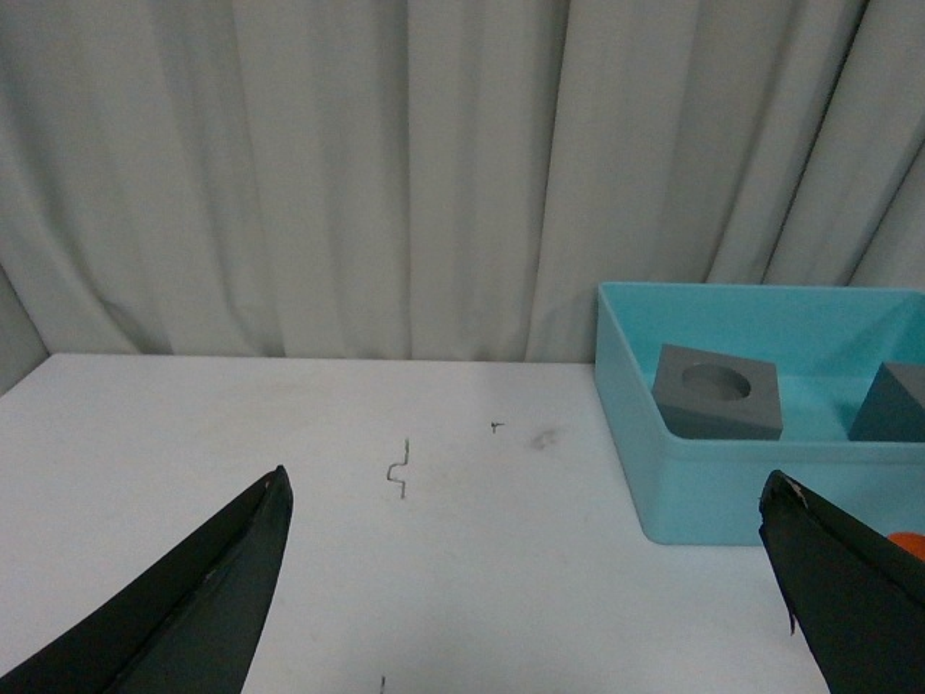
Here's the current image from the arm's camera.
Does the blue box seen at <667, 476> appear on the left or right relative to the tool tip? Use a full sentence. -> To center on the blue box seen at <667, 476>, the arm must translate right.
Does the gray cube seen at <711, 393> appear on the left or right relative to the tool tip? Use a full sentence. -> To center on the gray cube seen at <711, 393>, the arm must translate right.
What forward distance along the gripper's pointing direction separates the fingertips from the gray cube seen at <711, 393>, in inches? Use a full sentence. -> The forward distance from the fingertips along the gripper's axis to the gray cube seen at <711, 393> is 11.3 inches.
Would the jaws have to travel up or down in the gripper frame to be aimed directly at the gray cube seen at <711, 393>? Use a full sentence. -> For pointing at the gray cube seen at <711, 393>, the required vertical shift in the gripper's frame is down.
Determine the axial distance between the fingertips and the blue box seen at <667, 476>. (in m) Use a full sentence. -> Measured along the approach axis, the fingertips are short of the blue box seen at <667, 476> by 0.202 meters.
